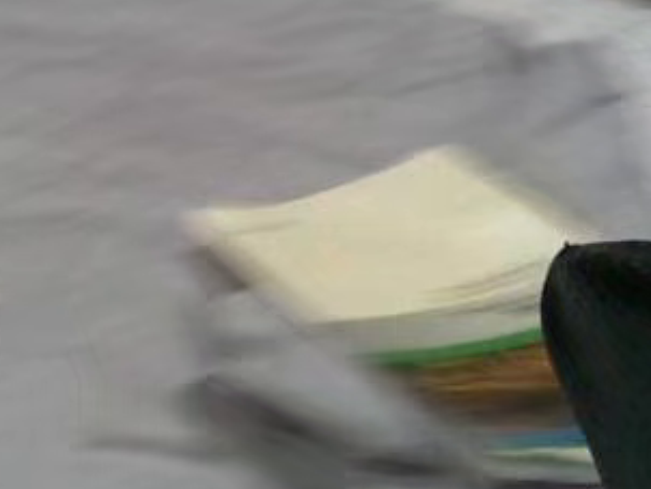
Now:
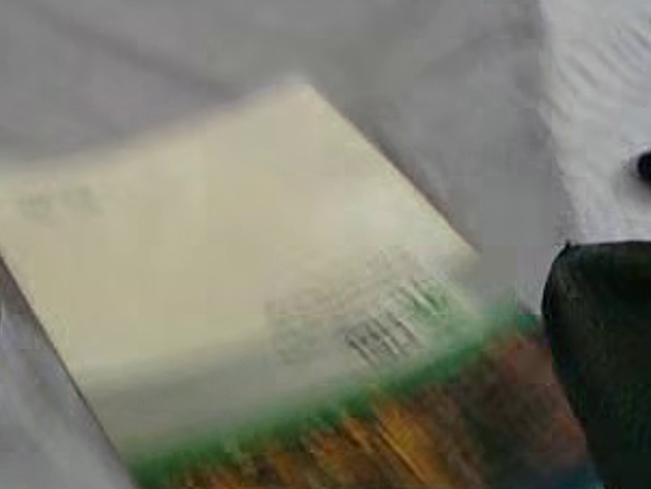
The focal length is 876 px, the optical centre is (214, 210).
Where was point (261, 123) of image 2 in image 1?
[406, 178]
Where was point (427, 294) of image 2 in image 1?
hidden
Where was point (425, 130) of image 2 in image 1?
[539, 170]
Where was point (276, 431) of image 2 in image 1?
[457, 353]
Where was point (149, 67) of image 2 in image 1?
[309, 150]
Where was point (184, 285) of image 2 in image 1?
[366, 275]
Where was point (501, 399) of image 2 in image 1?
hidden
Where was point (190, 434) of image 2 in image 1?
[393, 350]
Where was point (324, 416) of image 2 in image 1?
[491, 347]
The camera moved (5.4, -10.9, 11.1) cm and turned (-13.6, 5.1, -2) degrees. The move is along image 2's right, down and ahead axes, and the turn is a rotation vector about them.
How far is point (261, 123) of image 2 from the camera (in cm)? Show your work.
Match in image 1: (406, 178)
Lens distortion: small
Without the rotation = (406, 178) rotated by (13.6, -5.1, 2) degrees = (336, -28)
Parallax in y = -28 - 123 = -151 px
Pixels from centre = -28 - 210 = -238 px
Depth = (focal length · move down - pixels from centre · move ahead) / parallax = (876 · (-10.9) - (-238) · 11.1) / (-151) = (-9548.4 - (-2641.8)) / (-151) = -6906.6 / (-151) = 45.7 cm
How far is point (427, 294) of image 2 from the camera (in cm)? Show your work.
Match in image 1: hidden, so can't triangulate
Depth ≈ 37.9 cm
